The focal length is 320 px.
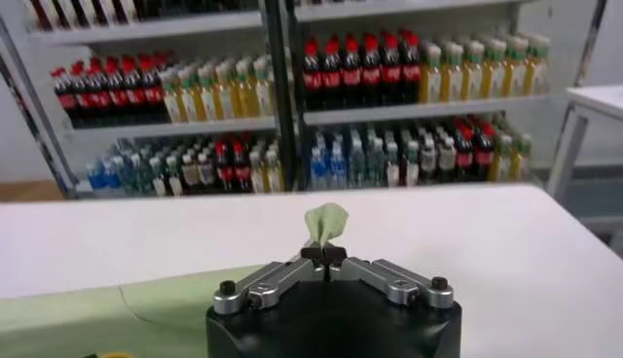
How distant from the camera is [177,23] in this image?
3.593ft

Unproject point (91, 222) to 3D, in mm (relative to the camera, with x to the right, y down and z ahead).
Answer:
(-369, 64, 526)

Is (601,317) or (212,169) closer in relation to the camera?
(601,317)

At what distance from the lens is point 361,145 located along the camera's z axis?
1.336 m

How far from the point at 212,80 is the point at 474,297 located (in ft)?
3.776

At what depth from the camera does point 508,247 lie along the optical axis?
0.395 m

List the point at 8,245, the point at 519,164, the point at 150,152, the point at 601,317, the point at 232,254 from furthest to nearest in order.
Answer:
the point at 150,152, the point at 519,164, the point at 8,245, the point at 232,254, the point at 601,317

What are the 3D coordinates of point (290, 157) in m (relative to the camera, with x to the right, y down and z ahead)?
(-0.092, -0.098, 1.219)

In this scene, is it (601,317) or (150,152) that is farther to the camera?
(150,152)

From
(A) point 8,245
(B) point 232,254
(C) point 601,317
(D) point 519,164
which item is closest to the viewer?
(C) point 601,317

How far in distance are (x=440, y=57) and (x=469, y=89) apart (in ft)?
0.501

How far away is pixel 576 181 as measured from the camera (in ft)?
6.249

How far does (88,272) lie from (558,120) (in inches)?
54.75

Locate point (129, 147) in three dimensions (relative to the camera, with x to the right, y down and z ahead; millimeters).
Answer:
(-859, -166, 1488)

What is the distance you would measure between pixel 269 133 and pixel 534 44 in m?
1.056

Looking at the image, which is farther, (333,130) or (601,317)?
(333,130)

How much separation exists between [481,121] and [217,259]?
123.8cm

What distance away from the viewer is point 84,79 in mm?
1220

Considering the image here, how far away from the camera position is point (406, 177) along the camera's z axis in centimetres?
128.6

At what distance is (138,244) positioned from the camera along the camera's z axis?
462 millimetres

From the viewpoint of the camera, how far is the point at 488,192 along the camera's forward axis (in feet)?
1.660

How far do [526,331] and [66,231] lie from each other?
63.1cm

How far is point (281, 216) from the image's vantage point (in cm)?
49.5
